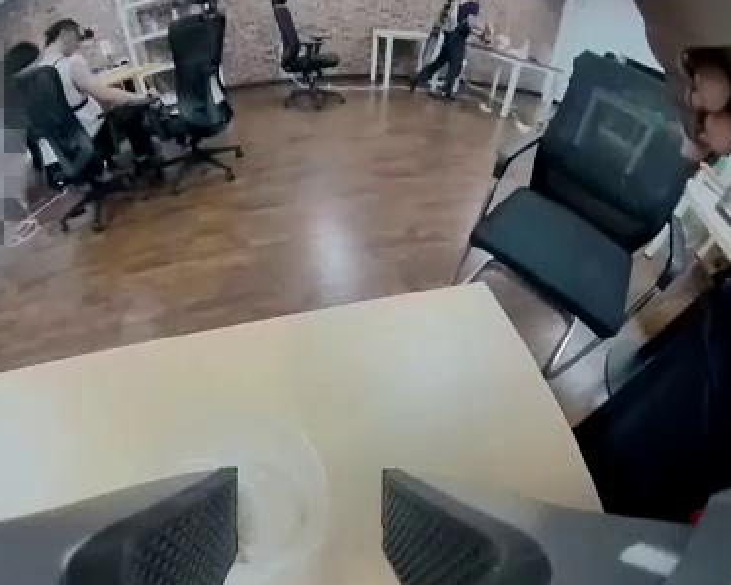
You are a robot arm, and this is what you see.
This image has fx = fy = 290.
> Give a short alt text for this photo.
Open gripper above a table in an office
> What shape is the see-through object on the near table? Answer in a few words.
Round
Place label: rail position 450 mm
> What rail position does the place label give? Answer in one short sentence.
The label gives a rail position of 450 mm.
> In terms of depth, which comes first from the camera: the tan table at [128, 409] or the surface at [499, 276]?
the tan table at [128, 409]
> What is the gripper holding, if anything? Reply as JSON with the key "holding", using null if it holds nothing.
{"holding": null}
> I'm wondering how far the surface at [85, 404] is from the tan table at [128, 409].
approx. 38 millimeters
